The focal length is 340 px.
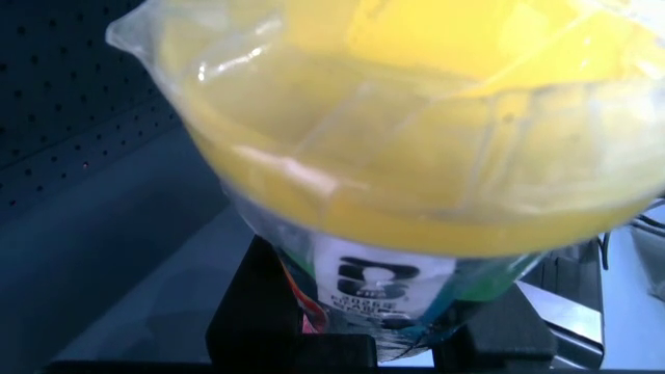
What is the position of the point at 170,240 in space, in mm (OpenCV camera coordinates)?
(-165, 50, 346)

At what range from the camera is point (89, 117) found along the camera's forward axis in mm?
364

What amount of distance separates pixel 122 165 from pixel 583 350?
0.597 metres

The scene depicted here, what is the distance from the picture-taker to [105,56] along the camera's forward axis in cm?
34.9

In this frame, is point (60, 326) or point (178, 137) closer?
point (60, 326)

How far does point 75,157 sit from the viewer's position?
0.360 m

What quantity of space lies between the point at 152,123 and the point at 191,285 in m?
0.231

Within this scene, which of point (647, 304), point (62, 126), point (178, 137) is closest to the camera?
point (62, 126)

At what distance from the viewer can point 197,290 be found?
0.317m

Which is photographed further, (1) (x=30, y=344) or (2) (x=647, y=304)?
(2) (x=647, y=304)

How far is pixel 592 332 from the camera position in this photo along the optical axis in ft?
1.355

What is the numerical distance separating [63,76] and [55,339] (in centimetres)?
23.7

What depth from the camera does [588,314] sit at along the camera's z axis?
0.430 m

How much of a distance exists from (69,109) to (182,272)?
0.202 m

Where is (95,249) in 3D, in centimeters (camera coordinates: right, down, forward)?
(-22.5, 5.5, 32.0)

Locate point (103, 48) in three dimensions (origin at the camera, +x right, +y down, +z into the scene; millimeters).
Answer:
(-233, -146, 343)

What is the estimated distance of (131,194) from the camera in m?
0.374

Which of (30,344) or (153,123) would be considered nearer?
(30,344)

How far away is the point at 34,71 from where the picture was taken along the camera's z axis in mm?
300

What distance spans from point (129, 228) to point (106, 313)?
9.1 centimetres

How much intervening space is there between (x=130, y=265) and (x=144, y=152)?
163 millimetres

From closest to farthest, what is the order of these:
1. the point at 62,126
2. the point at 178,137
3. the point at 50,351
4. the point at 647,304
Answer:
the point at 50,351, the point at 62,126, the point at 178,137, the point at 647,304

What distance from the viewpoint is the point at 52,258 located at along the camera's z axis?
0.305 metres
